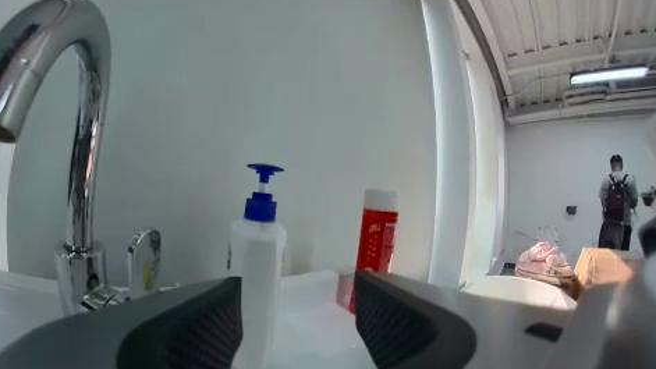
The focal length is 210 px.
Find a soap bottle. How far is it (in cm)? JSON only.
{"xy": [259, 265], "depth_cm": 15.7}
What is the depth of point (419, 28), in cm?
105.8
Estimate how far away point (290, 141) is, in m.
0.49
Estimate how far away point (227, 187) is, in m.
0.40
